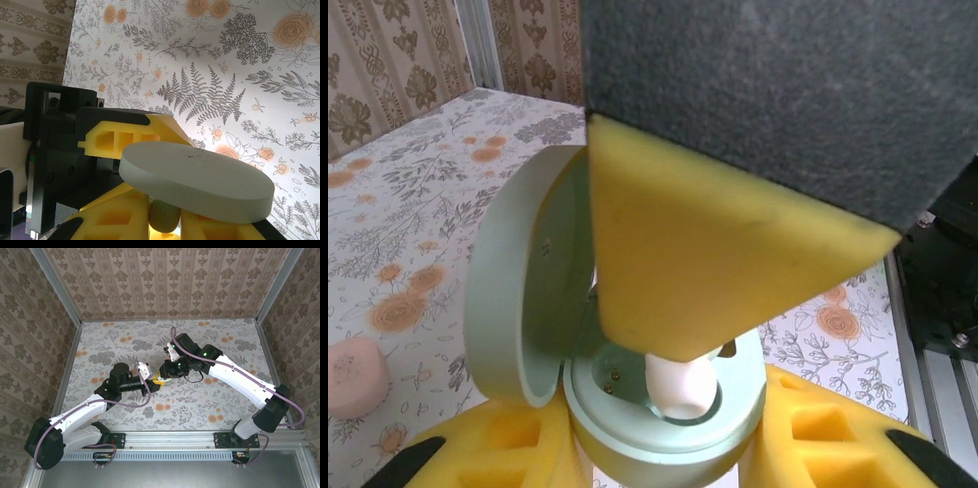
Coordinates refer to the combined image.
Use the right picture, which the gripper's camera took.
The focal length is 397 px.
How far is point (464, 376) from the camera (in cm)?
30.7
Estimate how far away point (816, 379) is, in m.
0.323
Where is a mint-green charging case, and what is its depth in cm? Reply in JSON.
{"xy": [618, 431], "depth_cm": 6.3}
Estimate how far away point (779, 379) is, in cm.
7.9
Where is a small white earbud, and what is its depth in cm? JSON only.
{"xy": [682, 387], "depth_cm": 6.3}
